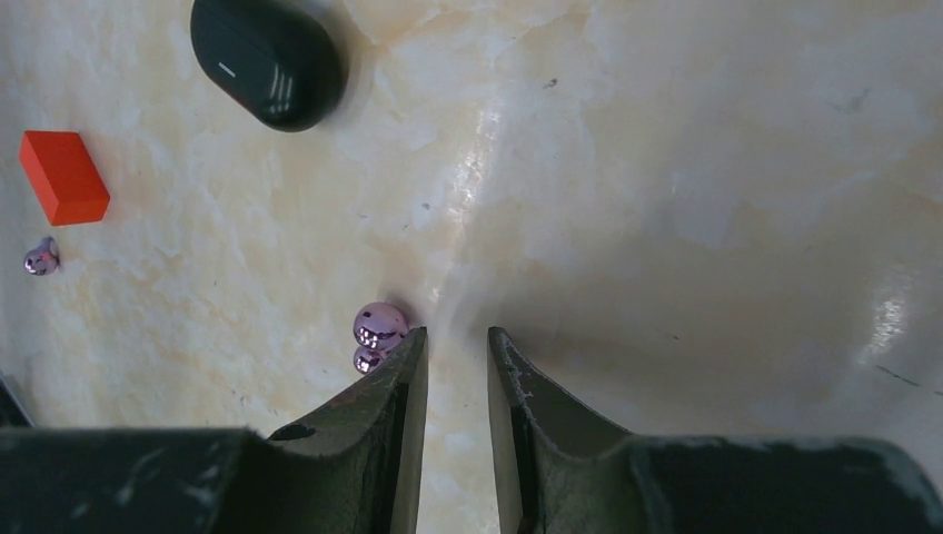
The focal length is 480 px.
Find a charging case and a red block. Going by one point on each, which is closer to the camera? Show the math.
Charging case: at (264, 47), depth ≈ 15.2 cm
Red block: at (57, 164), depth ≈ 27.3 cm
Comparison: 15.2 < 27.3
Closer: charging case
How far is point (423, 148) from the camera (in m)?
0.154
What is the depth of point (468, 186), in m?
0.147
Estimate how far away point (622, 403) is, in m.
0.134
